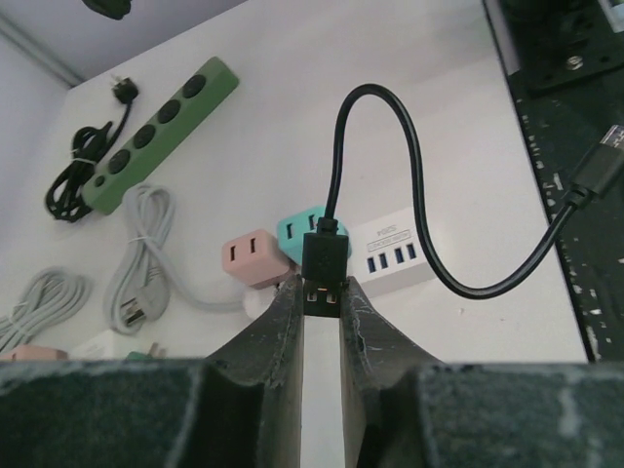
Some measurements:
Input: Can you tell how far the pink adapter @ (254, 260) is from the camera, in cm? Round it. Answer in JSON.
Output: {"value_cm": 30}
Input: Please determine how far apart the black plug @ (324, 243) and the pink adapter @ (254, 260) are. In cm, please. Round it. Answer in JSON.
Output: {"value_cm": 18}
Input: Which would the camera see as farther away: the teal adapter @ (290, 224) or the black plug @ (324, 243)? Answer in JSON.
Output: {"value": "teal adapter"}
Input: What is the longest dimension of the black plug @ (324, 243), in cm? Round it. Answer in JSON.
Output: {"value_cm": 3}
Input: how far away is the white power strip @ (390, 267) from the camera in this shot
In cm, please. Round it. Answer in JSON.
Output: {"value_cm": 30}
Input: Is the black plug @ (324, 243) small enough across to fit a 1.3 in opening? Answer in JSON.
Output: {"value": true}
